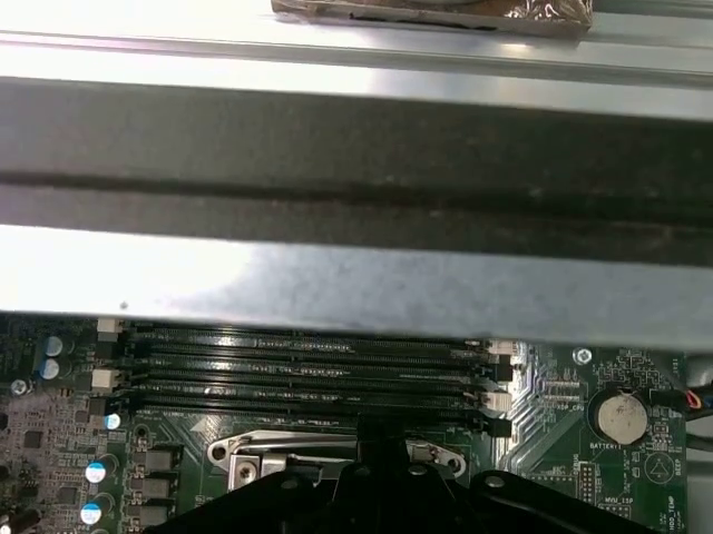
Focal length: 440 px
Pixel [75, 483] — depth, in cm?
17.3 cm
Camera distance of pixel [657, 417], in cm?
18.0 cm
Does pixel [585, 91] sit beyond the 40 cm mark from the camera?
No
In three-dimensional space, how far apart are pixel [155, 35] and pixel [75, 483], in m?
0.208 m
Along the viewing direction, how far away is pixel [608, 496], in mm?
177 mm
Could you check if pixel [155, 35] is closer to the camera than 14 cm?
No
